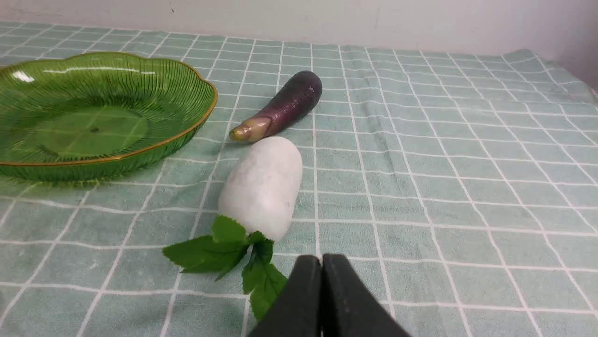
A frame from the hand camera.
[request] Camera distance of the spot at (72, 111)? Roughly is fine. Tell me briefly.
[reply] 48 cm, roughly.
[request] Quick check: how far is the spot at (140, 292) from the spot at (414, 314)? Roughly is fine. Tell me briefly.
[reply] Approximately 19 cm.
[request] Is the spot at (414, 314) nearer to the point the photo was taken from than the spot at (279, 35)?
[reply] yes
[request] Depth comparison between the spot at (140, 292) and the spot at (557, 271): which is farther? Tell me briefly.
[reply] The spot at (557, 271) is further.
